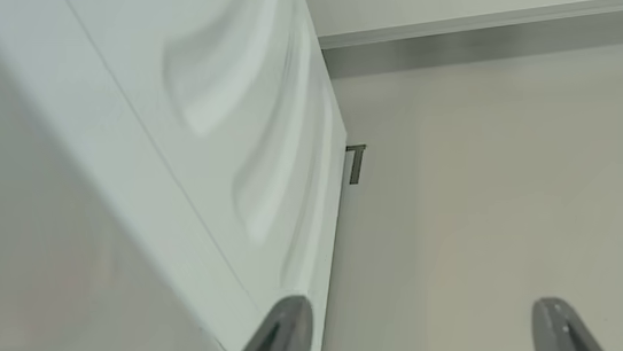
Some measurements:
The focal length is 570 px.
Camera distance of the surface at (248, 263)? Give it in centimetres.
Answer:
37.6
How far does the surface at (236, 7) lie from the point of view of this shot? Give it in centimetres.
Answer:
42.9
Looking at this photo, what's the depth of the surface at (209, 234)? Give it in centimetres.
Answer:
33.1
